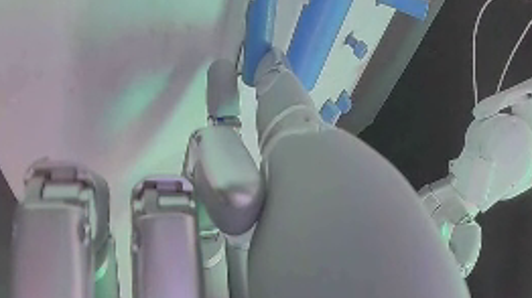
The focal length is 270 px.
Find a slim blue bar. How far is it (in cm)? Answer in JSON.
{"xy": [321, 21], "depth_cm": 13.8}
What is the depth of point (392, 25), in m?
0.33
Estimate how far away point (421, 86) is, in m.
0.64
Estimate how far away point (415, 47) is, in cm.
58.2
